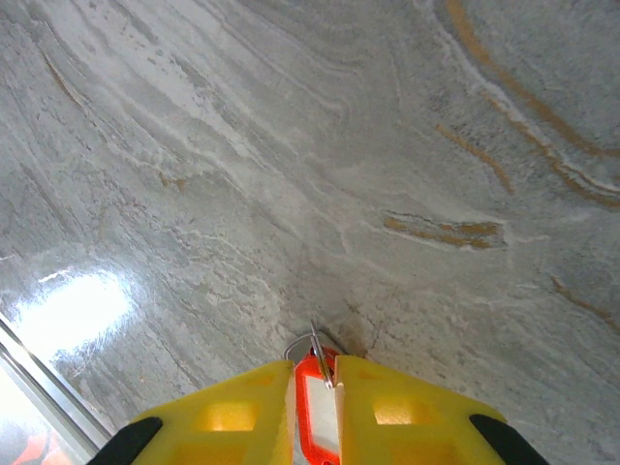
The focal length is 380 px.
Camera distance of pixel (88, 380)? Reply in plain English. About 20.6cm.
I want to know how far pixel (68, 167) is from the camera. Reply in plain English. Depth: 14.7cm.
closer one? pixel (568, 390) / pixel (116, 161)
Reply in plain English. Looks like pixel (568, 390).
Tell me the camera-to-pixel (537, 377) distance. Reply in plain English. That's 7.7cm.
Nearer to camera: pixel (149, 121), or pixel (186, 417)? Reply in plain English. It's pixel (186, 417).
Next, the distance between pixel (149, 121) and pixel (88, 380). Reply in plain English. Close to 16.4cm.
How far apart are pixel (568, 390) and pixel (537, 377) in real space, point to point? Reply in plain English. It's about 0.6cm.
